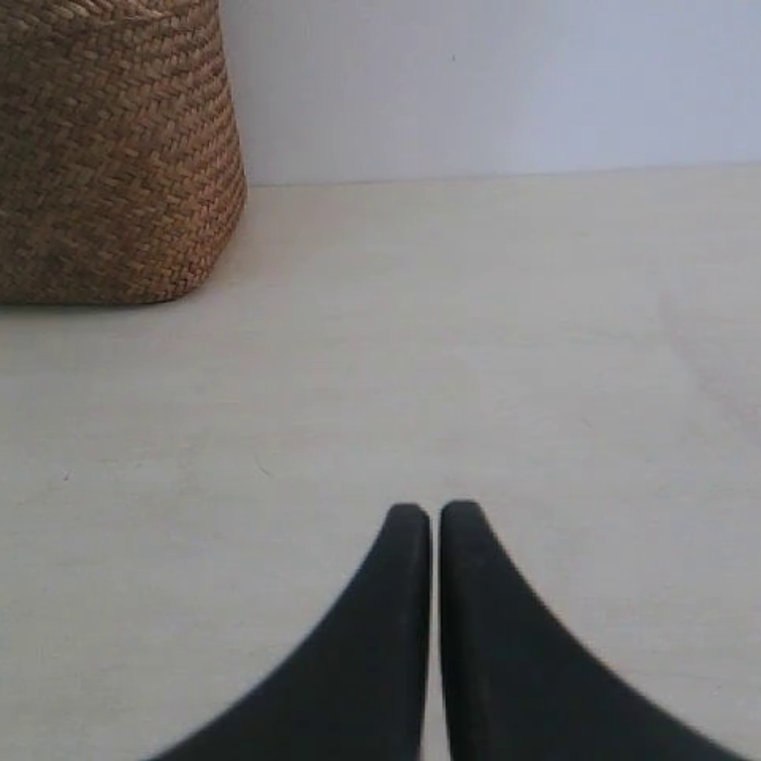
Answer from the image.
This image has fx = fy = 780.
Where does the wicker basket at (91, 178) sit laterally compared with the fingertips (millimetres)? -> left: 202
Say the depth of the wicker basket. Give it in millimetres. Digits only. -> 467
